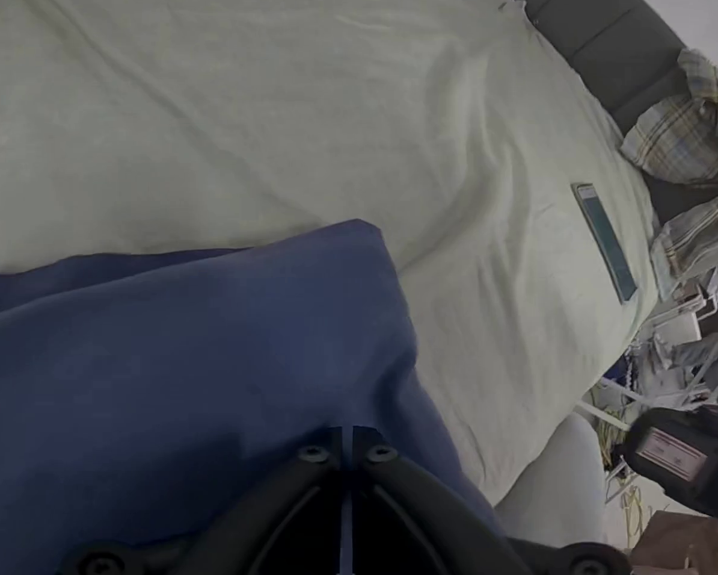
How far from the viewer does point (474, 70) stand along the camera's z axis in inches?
12.93

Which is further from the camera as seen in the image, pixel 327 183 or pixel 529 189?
pixel 529 189

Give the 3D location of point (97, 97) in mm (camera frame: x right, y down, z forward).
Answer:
(-135, -99, 125)

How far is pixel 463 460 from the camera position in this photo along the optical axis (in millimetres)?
171

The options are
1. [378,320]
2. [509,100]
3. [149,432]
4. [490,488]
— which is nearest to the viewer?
[149,432]

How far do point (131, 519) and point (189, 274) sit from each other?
0.332 ft

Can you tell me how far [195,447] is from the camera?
4.32 inches

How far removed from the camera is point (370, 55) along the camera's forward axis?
24.5 centimetres

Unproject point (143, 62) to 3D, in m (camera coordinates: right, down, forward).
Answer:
(-0.123, -0.130, 0.144)

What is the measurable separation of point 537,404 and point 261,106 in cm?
26.4

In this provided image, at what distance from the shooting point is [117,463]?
0.309 feet

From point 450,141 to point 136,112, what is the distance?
221 millimetres

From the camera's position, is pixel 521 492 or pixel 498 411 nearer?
pixel 498 411

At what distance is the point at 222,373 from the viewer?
11.8 cm

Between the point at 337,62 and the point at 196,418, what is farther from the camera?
the point at 337,62

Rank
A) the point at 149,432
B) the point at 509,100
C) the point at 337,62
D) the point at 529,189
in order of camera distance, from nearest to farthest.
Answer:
the point at 149,432 < the point at 337,62 < the point at 529,189 < the point at 509,100

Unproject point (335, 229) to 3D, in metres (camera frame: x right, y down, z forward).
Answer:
(-0.011, -0.029, 0.165)

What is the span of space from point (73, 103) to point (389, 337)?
20.2 centimetres

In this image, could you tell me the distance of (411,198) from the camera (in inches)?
8.25

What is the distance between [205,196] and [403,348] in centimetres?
11.7

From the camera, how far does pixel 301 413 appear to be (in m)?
0.128

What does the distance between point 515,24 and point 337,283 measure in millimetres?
731

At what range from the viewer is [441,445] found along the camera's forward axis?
0.472 feet
